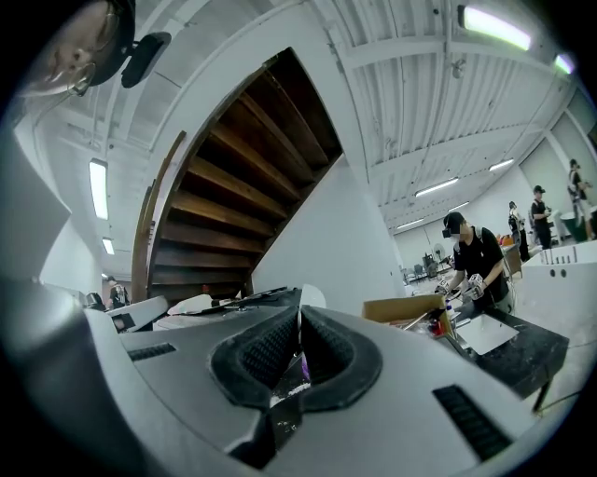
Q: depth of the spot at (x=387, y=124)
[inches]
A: 50.3 in
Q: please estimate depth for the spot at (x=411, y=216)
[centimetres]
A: 378.6 cm
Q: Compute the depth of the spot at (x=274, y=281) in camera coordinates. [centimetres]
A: 178.5 cm
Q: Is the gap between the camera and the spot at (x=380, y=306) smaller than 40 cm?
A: no
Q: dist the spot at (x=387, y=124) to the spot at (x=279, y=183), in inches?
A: 60.0 in
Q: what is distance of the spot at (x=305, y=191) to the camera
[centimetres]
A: 167.7 cm
